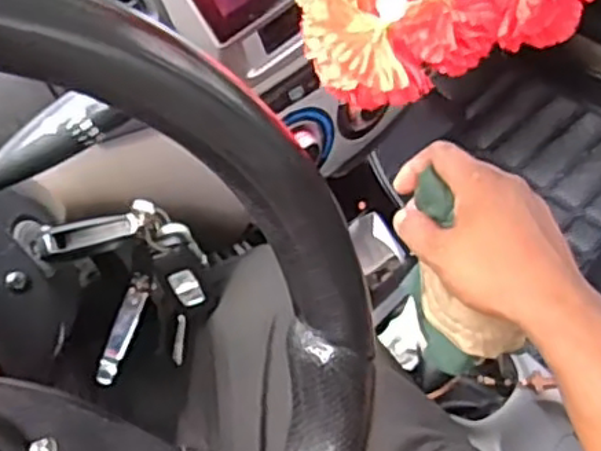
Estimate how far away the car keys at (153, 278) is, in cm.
49.9
